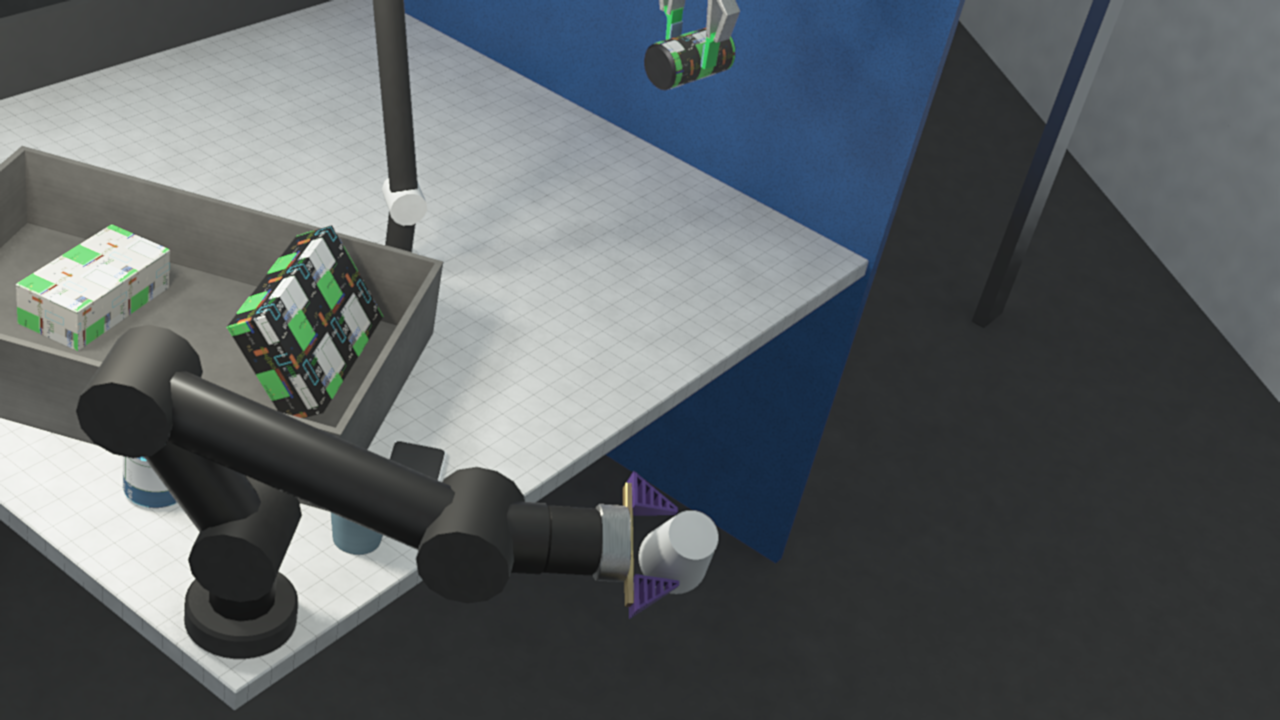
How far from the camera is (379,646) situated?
8.724 ft

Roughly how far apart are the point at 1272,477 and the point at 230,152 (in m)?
2.344

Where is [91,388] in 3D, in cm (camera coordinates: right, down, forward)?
(-51.7, 2.7, 152.4)

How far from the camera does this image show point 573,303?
2.365 metres

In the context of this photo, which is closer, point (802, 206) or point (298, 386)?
point (298, 386)

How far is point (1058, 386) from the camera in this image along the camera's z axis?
368.1cm

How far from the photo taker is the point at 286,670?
1735mm

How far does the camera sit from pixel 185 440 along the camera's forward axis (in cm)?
155.7

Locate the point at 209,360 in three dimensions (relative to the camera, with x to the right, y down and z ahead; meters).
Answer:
(-0.557, 0.001, 2.094)

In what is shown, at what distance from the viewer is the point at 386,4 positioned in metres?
2.053

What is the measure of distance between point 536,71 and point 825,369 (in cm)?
74.4

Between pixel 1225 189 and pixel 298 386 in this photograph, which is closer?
pixel 298 386

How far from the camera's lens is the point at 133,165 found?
2438mm

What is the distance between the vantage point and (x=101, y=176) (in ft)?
7.197

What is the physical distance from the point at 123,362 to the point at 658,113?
1.400 m

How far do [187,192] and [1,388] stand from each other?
0.407m

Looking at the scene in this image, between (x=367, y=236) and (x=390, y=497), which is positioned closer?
(x=390, y=497)
